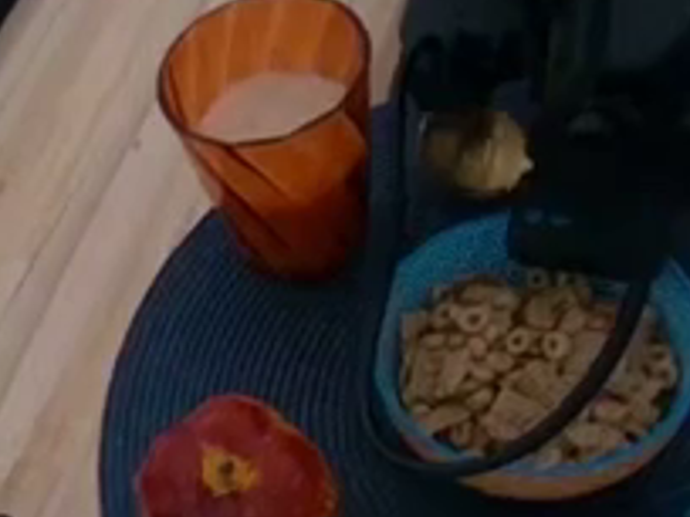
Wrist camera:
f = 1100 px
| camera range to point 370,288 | 0.53 m |
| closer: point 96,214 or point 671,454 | Point 671,454 |
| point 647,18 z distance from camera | 0.34 m |
